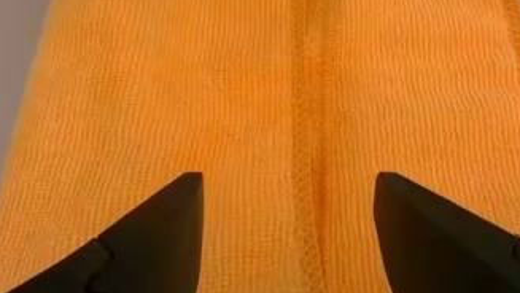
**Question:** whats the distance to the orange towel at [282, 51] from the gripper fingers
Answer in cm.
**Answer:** 9.7 centimetres.

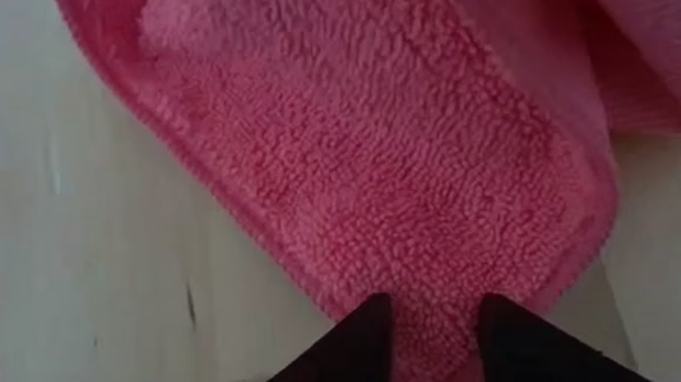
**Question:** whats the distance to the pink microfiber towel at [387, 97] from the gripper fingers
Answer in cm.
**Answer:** 5.1 centimetres.

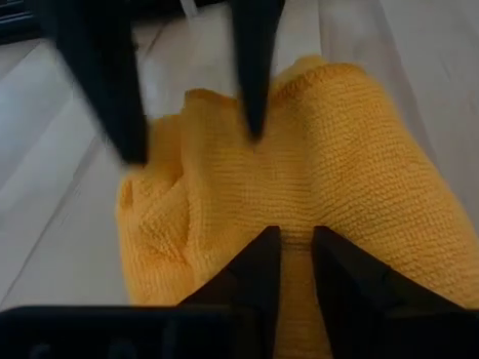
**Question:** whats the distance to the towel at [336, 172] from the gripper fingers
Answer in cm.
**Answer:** 2.6 centimetres.

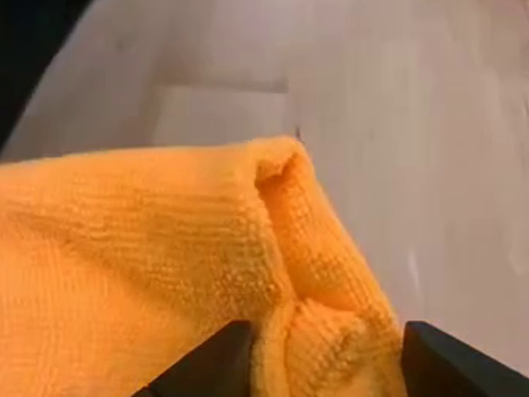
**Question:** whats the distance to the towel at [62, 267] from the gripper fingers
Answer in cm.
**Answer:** 6.6 centimetres.

